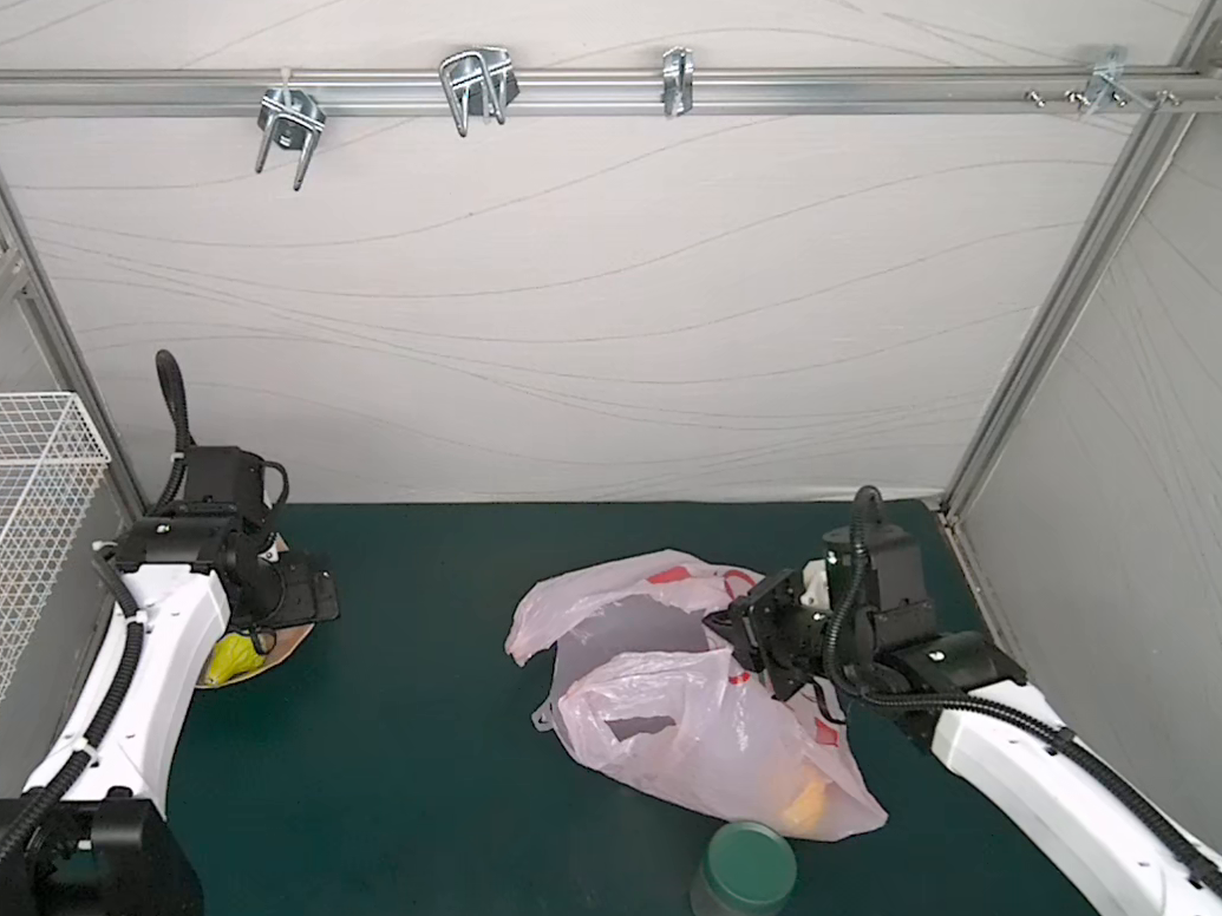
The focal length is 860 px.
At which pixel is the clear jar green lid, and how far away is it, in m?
(737, 898), 0.777 m
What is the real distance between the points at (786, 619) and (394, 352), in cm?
61.3
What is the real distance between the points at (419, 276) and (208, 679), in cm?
51.6
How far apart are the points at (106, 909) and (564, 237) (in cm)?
80.1
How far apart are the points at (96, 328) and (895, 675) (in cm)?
97.3
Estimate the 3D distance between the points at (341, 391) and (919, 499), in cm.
85.2
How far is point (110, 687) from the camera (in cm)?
49.5
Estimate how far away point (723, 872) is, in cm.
79.0
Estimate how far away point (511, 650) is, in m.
0.969
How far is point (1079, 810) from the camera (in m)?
0.488
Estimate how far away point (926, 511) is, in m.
1.268
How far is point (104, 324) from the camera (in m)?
1.042
